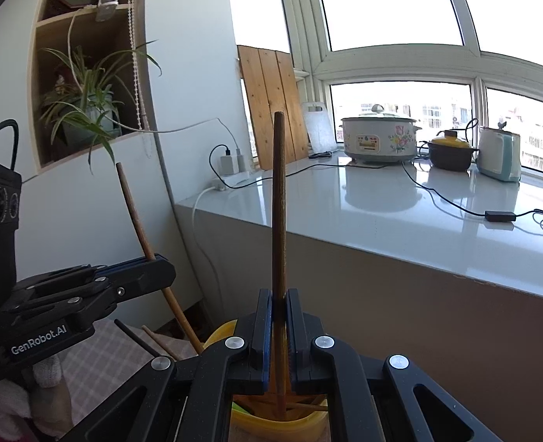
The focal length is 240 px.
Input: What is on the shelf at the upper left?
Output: Plant
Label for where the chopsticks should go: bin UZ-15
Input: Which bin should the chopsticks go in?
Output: Bin UZ-15
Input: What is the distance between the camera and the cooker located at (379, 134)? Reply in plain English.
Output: Maybe 0.610m.
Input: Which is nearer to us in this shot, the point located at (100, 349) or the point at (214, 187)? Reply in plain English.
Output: Going with the point located at (100, 349).
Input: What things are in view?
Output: A black gripper, wooden sticks in a container, a plant, a counter with pots and cords, and windows.
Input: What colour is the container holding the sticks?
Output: Yellow
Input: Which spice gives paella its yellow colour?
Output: Saffron
